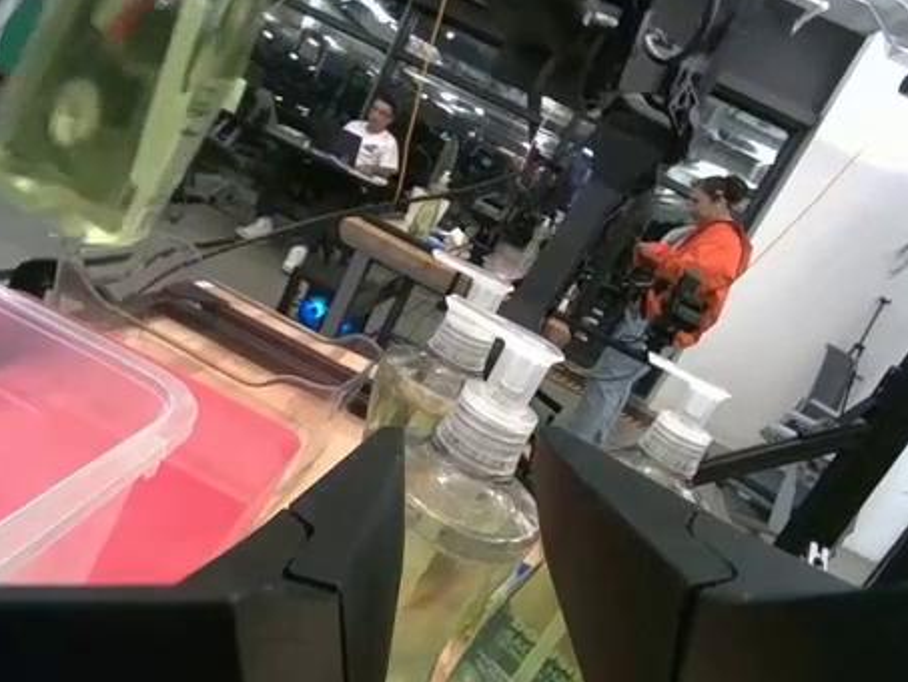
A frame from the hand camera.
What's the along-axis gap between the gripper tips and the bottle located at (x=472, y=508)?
7.1 centimetres
